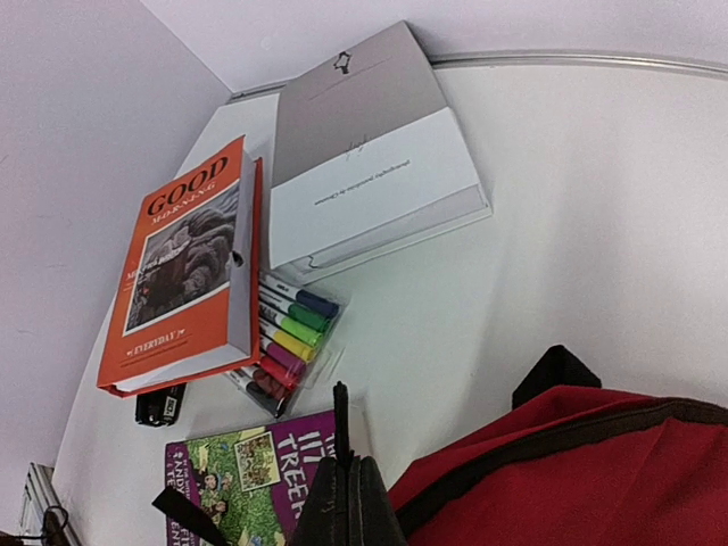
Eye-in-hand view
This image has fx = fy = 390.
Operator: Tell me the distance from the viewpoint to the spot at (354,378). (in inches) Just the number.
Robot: 10.9
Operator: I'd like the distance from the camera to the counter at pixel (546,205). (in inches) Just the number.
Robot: 10.2
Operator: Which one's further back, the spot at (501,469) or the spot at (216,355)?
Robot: spot at (216,355)
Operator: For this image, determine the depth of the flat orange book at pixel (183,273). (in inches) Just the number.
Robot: 13.4
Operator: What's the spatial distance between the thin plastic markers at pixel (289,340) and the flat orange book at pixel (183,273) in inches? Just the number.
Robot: 4.9
